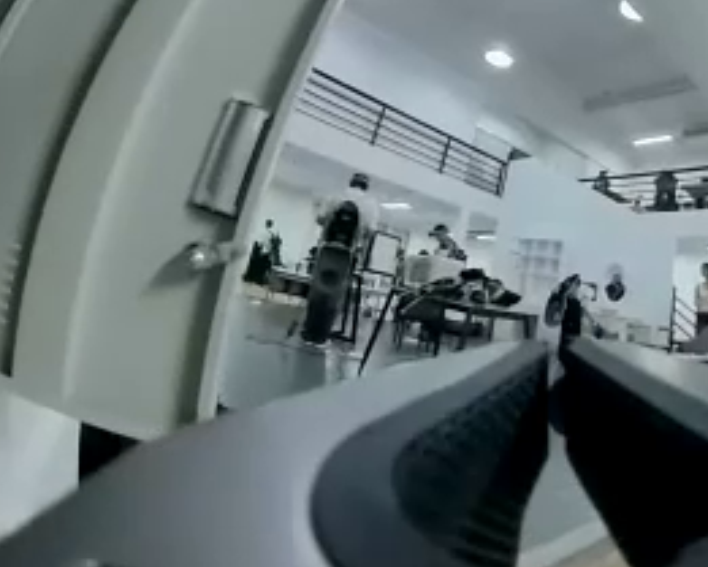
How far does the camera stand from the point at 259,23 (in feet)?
1.046

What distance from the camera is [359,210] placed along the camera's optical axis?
3.739 m

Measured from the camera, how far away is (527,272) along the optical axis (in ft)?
19.654

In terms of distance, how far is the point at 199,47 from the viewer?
0.313 meters

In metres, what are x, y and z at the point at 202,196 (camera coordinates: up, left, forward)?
(0.058, 0.114, 0.322)

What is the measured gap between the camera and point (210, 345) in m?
0.327

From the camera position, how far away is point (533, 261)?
235.79 inches

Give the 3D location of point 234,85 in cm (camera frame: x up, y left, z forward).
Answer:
(14.6, 10.4, 32.1)

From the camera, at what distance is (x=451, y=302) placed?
2.592m

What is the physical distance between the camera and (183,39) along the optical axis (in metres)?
0.309

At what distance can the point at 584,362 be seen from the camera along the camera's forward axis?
3.67 inches
